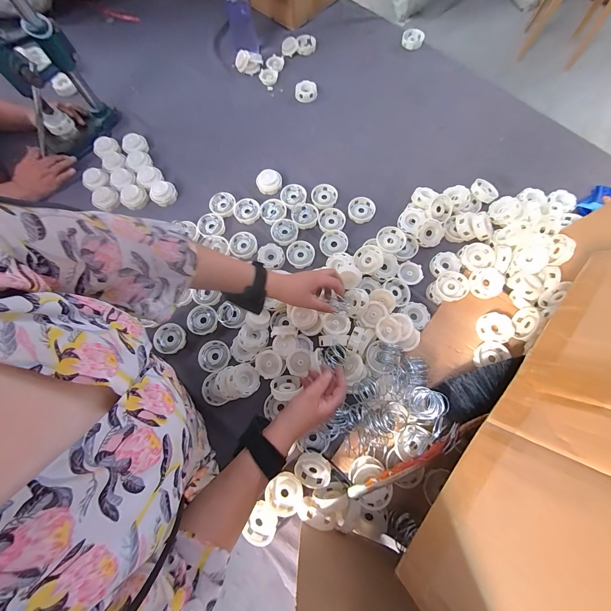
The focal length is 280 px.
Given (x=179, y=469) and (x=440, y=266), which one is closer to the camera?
(x=179, y=469)

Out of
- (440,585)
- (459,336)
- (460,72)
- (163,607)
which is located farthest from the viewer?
(460,72)

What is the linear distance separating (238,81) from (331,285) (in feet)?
2.34

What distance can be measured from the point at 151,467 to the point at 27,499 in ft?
0.27

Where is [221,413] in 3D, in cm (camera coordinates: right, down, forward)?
(-15.7, 20.1, 52.0)

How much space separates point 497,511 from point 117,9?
1.52 m

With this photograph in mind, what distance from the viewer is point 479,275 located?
544mm

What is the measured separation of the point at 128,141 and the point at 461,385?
925mm

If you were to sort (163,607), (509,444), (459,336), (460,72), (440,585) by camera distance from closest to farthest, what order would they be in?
(163,607)
(440,585)
(509,444)
(459,336)
(460,72)

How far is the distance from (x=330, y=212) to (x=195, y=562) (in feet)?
2.03

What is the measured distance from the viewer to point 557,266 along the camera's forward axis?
540mm

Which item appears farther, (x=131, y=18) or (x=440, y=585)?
(x=131, y=18)

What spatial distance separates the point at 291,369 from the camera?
1.710 feet

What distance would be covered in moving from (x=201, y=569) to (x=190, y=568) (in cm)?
1.1

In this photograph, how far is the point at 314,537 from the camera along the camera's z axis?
0.39 m

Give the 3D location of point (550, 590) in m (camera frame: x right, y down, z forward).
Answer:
(0.183, 0.213, 0.208)

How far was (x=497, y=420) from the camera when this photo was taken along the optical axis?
1.019 ft

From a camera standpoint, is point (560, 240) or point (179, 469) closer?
point (179, 469)

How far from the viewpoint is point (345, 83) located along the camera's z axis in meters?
0.78

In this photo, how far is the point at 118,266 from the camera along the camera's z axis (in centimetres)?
30.5

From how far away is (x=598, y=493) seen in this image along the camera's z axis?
0.728ft

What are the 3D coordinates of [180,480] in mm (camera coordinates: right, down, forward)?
(-118, 166, 265)

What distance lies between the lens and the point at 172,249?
363 millimetres
